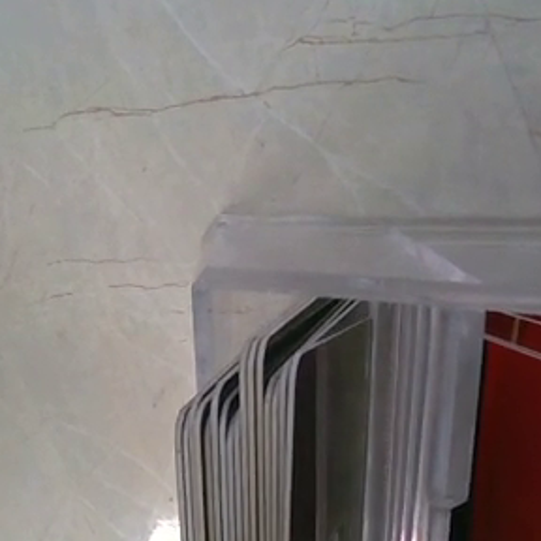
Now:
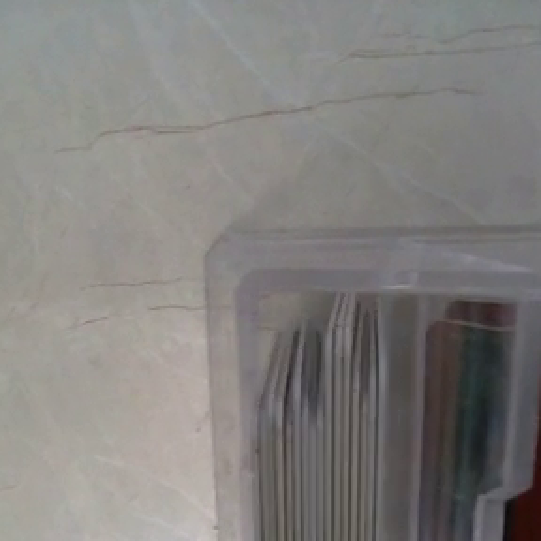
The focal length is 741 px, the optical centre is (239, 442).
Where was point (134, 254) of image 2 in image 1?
[95, 232]
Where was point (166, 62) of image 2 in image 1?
[123, 45]
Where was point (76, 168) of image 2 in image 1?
[42, 146]
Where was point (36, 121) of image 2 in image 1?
[6, 99]
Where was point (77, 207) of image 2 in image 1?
[44, 185]
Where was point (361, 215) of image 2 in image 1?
[306, 202]
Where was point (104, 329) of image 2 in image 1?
[69, 304]
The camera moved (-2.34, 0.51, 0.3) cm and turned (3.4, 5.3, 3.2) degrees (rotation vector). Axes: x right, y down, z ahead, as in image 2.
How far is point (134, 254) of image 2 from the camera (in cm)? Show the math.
In image 1: (95, 232)
Lens distortion: small
With the camera's turn undone = (95, 232) rotated by (-3.4, -5.3, -3.2) degrees = (15, 285)
Parallax in x = 15 - 134 = -119 px
Pixels from centre = 15 - 239 = -224 px
Depth = (focal length * move right - pixels from centre * move ahead) / parallax = (741 * (-2.34) - (-224) * 0.3) / (-119) = (-1733.94 - (-67.2)) / (-119) = -1666.74 / (-119) = 14.0 cm
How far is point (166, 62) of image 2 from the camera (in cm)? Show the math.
In image 1: (123, 45)
Lens distortion: small
With the camera's turn undone = (123, 45) rotated by (-3.4, -5.3, -3.2) degrees = (35, 102)
Parallax in x = 35 - 166 = -131 px
Pixels from centre = 35 - 239 = -204 px
Depth = (focal length * move right - pixels from centre * move ahead) / parallax = (741 * (-2.34) - (-204) * 0.3) / (-131) = (-1733.94 - (-61.2)) / (-131) = -1672.74 / (-131) = 12.8 cm
